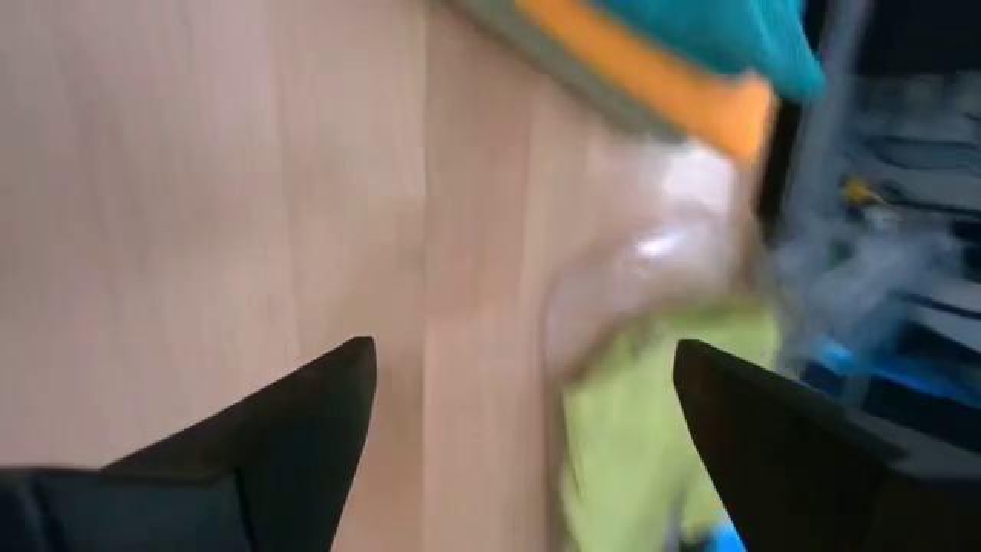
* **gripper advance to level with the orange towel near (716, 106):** 3.8 inches.
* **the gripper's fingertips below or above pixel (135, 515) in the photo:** Above.
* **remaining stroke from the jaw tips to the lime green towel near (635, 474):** 5.1 inches.
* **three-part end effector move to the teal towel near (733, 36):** 2.5 inches right / 2.8 inches up / 2.8 inches forward.
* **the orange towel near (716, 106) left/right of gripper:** Right.
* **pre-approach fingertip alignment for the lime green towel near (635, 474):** 2.8 inches right / 5.9 inches down.
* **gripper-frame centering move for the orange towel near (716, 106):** 2.8 inches right / 2.0 inches up.
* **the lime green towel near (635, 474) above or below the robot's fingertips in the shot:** Below.
